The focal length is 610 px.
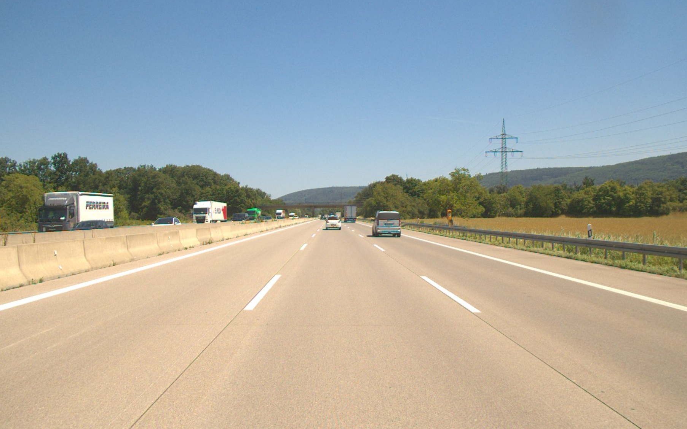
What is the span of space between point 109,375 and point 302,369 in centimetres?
183

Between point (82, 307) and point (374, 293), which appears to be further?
point (374, 293)

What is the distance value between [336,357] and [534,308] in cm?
493

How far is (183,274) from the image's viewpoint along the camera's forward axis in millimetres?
15847

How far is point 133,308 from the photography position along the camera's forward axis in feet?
32.9

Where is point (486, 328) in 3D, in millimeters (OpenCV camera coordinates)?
(1949, 1482, 8386)

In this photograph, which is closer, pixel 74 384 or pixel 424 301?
pixel 74 384

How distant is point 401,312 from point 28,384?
5.68 metres

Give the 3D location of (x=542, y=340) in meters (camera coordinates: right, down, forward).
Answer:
(2.47, 1.50, 7.62)

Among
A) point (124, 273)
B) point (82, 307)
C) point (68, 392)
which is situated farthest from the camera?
point (124, 273)

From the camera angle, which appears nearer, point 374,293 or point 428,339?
point 428,339

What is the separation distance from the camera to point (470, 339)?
7.64m

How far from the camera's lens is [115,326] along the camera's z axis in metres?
8.38

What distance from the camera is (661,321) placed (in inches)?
360

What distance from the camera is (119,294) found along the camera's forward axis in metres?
11.9

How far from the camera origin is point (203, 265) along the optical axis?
18.5 m

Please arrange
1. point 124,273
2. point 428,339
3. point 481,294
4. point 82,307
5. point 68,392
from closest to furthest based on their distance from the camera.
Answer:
point 68,392, point 428,339, point 82,307, point 481,294, point 124,273

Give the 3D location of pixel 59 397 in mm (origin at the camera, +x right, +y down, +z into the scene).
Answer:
(-2377, 1464, 5174)

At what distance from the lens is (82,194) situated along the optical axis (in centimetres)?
4777

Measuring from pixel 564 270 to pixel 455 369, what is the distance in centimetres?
1273

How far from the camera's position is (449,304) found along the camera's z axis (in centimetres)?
1071

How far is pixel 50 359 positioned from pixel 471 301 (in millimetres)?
7087

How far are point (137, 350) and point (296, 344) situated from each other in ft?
5.85
